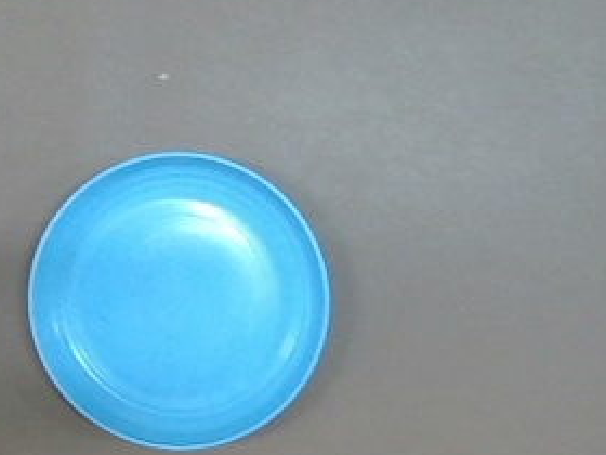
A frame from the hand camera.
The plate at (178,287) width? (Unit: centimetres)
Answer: 19.5 centimeters.
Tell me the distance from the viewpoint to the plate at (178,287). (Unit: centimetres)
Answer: 55.7 centimeters.
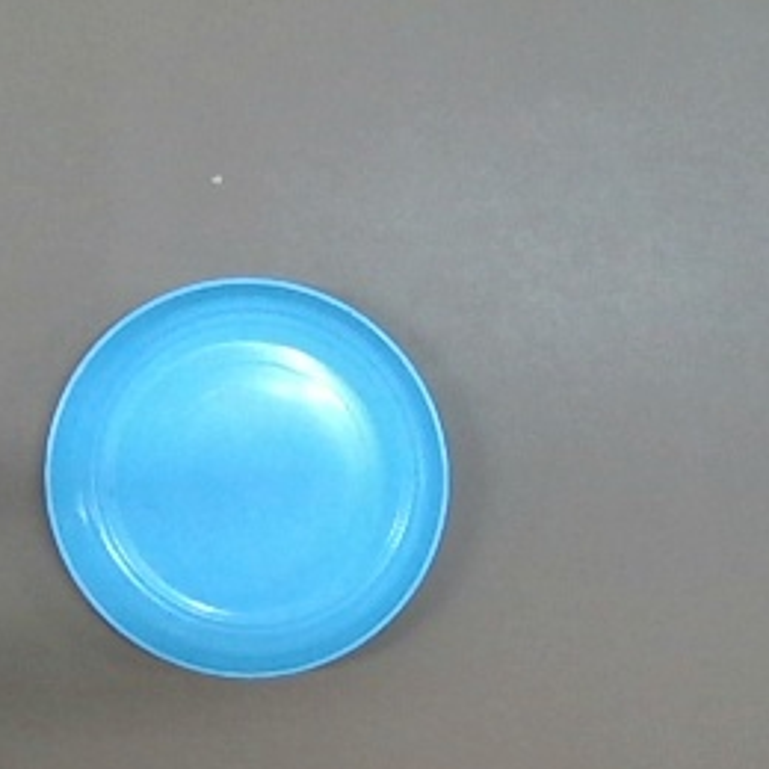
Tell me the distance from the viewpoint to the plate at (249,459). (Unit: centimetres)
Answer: 56.9 centimeters.
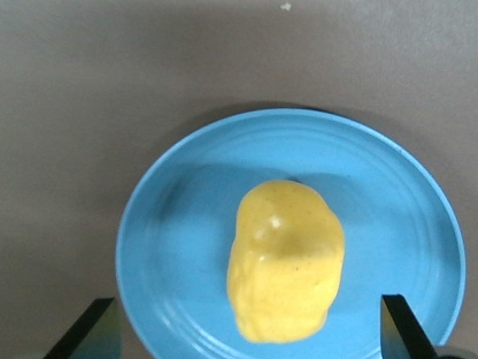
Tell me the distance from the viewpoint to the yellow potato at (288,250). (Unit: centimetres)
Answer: 20.5 centimeters.
